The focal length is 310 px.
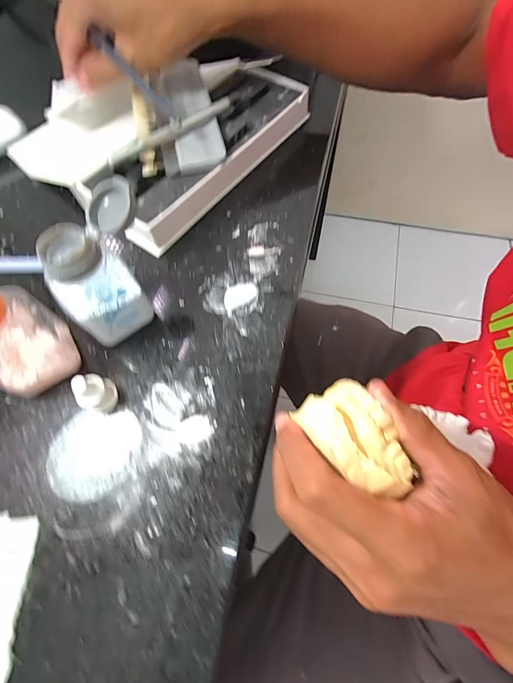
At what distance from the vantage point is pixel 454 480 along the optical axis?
0.471ft

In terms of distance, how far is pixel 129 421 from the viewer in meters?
0.19

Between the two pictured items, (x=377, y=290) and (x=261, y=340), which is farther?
(x=377, y=290)

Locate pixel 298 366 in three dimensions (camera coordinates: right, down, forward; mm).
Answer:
(63, 38, 468)

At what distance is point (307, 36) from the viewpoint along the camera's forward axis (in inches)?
9.98

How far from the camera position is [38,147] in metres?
0.29

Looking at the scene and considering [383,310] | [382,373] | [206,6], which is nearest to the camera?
[206,6]

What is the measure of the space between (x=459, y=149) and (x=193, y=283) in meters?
1.06

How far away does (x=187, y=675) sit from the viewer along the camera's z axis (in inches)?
5.43

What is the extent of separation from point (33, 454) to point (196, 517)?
104 mm

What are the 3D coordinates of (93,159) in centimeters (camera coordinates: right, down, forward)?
(-16.2, -18.1, 31.0)

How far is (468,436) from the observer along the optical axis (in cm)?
22.6

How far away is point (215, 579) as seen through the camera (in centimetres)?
15.2

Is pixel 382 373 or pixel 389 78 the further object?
pixel 382 373

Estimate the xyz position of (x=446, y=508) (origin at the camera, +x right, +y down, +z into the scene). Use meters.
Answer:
(0.084, 0.074, 0.139)

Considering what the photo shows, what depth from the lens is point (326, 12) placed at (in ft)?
0.79

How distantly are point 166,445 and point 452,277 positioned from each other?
1197 millimetres

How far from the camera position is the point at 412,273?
1.11 m

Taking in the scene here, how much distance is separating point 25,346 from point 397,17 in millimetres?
372

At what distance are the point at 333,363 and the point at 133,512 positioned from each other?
0.35m

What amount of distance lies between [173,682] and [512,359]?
0.30 m

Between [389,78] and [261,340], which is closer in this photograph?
[261,340]

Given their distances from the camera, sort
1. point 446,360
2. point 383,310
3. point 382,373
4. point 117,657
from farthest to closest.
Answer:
point 383,310 → point 382,373 → point 446,360 → point 117,657
